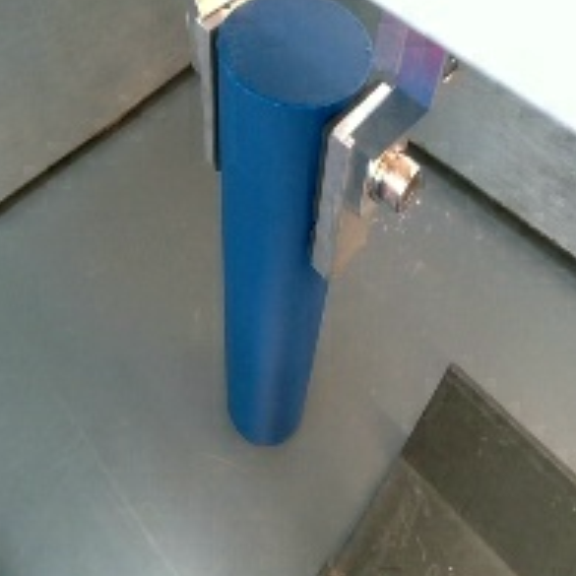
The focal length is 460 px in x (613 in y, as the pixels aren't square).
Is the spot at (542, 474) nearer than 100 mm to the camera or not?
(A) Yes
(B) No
(B) No
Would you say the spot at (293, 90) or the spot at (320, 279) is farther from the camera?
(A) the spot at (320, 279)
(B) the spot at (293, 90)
(A) the spot at (320, 279)
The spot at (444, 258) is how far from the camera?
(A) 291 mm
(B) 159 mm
(A) 291 mm
